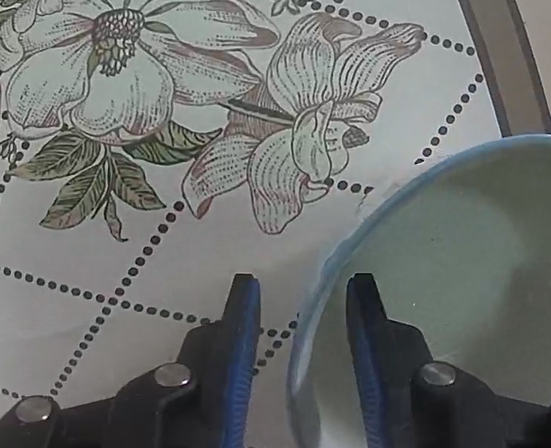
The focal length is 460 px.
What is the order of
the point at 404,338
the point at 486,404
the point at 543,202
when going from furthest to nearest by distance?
the point at 543,202 → the point at 404,338 → the point at 486,404

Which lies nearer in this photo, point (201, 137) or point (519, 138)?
point (519, 138)

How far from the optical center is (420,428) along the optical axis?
0.071 m

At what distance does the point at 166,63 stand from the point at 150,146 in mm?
27

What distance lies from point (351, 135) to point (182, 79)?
57mm

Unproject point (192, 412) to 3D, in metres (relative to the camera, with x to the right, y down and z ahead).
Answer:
(-0.015, 0.034, 0.077)

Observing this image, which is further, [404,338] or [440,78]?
[440,78]

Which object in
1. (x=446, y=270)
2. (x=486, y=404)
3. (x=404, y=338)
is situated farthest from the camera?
(x=446, y=270)

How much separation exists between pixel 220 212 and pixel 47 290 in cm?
7.0

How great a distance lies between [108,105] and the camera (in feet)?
0.452

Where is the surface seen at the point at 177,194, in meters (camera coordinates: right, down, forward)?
(-0.032, -0.009, 0.146)

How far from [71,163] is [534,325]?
0.166 m

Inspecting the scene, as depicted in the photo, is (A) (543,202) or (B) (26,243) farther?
(B) (26,243)

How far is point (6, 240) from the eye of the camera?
14.5 cm

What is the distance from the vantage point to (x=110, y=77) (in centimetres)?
13.6

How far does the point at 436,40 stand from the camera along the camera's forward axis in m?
0.140

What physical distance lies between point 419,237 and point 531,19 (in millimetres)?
93

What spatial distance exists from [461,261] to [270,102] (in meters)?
0.081

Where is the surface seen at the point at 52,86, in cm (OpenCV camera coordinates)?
(-7.4, -4.3, 13.5)

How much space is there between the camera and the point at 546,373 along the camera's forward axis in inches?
5.24

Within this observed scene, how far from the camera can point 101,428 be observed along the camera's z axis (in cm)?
7.4

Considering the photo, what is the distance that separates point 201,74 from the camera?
0.138 metres

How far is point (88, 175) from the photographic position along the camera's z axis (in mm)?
142
